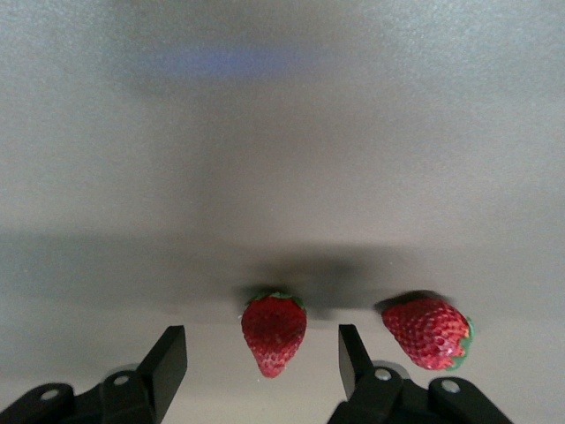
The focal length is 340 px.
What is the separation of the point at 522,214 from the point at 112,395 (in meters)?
0.164

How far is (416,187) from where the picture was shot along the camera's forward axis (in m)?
0.138

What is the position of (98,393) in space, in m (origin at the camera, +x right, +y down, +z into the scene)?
(-0.061, 0.059, 0.110)

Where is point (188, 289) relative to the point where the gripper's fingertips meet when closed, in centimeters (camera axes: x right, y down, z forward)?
(-3.9, -2.0, 1.3)

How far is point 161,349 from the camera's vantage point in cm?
13.1

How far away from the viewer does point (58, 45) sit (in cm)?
12.2

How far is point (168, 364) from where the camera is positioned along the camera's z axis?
13.1 centimetres

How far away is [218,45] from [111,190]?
0.080 metres

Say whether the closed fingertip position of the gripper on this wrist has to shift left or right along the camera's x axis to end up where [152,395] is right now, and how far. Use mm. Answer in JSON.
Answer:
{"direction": "left", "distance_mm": 35}

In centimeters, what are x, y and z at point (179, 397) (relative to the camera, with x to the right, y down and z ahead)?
(-7.1, 12.4, 22.8)

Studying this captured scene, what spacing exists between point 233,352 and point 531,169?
173 millimetres

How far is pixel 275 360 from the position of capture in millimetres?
150

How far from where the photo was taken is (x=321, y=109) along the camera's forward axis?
4.95 inches

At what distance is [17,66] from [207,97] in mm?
72

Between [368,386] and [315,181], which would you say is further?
[315,181]

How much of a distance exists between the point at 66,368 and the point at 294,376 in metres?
0.151

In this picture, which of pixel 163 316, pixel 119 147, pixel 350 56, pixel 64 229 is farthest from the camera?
pixel 163 316

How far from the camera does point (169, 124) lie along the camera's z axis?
134mm

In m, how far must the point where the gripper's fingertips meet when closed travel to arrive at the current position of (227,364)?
0.057

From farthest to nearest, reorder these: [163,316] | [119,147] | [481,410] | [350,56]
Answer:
[163,316] > [119,147] > [350,56] > [481,410]

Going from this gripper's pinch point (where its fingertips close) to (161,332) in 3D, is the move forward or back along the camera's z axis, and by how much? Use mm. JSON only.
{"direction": "forward", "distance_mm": 32}

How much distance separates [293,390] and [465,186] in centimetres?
15.9

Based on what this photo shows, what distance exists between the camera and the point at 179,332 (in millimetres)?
147

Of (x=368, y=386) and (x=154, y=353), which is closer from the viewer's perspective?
(x=368, y=386)

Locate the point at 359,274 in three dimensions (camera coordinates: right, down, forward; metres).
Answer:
(0.036, 0.029, 0.162)

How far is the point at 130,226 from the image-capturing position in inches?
6.30

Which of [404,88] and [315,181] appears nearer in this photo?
[404,88]
